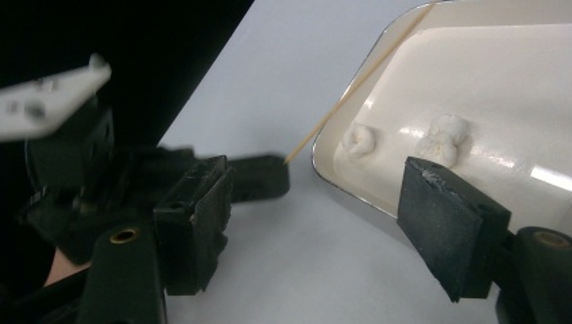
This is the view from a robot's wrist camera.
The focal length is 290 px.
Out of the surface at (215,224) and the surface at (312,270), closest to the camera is the surface at (215,224).
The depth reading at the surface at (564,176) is 13.3 cm.
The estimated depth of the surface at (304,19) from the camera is 35.5 cm.
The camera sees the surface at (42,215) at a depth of 15.0 cm.
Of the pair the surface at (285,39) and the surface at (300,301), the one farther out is the surface at (285,39).
